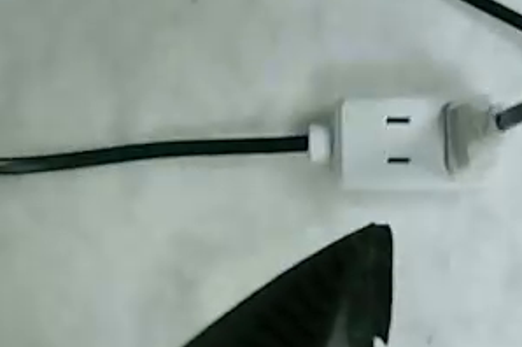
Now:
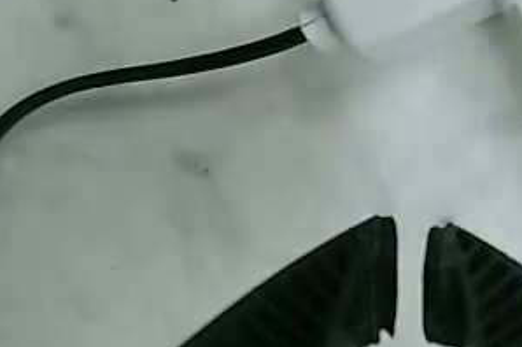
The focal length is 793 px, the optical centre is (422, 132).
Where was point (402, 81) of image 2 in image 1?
hidden
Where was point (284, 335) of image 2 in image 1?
on the gripper
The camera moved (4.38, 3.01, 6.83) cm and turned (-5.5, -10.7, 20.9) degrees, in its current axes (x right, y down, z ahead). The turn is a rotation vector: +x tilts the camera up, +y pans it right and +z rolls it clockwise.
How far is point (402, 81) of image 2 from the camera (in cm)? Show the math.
In image 1: hidden, so can't triangulate
Estimated depth ≈ 18.8 cm
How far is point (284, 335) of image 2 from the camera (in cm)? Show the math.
In image 1: it moves with the camera, so can't triangulate
Estimated depth ≈ 10.5 cm
